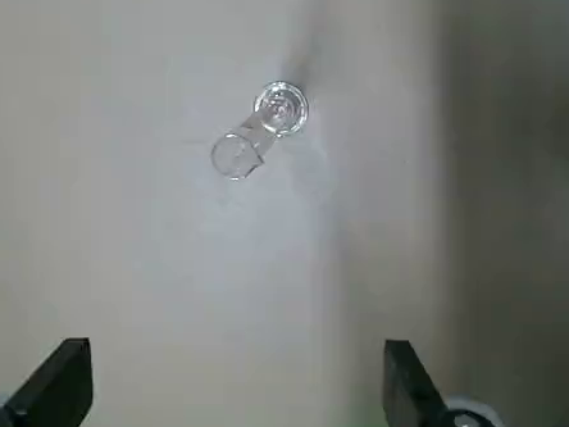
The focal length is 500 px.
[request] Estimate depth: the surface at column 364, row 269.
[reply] The camera is 0.597 m from the surface at column 364, row 269.
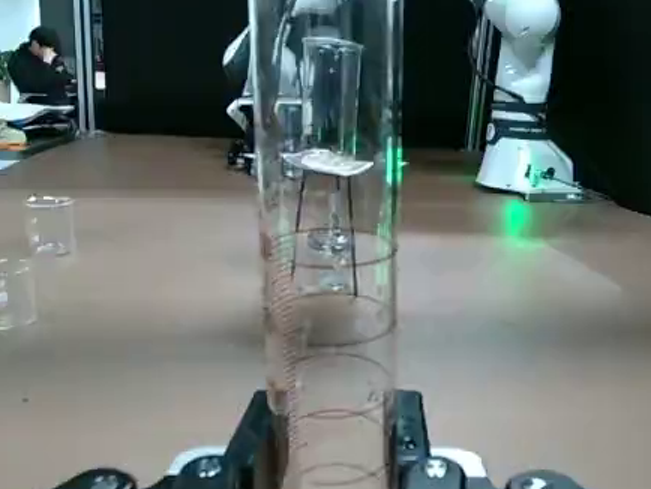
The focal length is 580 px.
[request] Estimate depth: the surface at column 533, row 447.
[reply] The camera is 0.362 m from the surface at column 533, row 447.
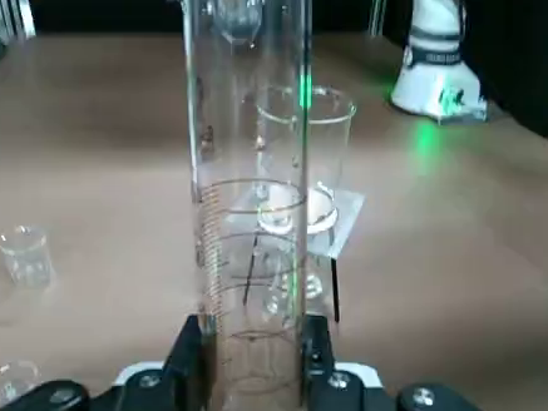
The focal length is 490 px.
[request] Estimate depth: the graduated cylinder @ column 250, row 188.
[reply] The camera is 0.119 m from the graduated cylinder @ column 250, row 188.
